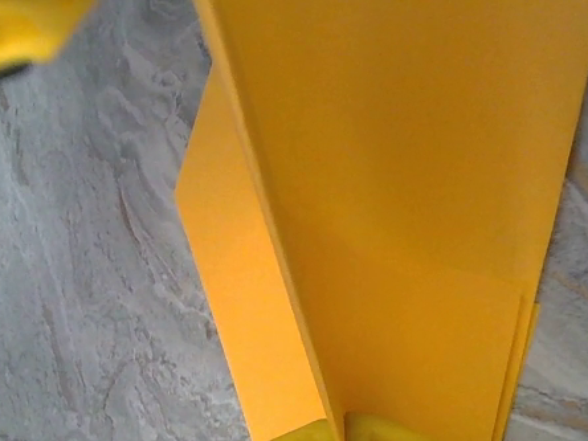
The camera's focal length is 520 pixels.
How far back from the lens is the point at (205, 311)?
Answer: about 135 mm
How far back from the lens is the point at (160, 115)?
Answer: about 166 mm
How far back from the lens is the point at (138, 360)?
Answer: about 151 mm
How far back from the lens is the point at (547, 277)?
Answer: about 79 mm
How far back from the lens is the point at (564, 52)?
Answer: about 82 mm
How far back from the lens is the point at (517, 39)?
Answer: about 85 mm
